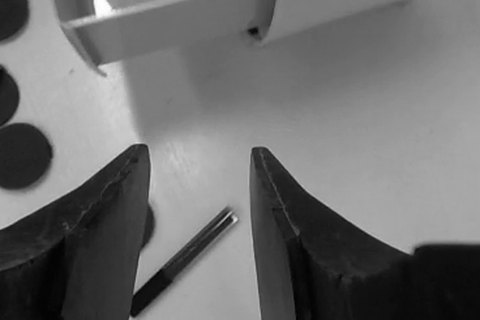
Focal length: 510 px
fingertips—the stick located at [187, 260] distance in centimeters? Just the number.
24.4
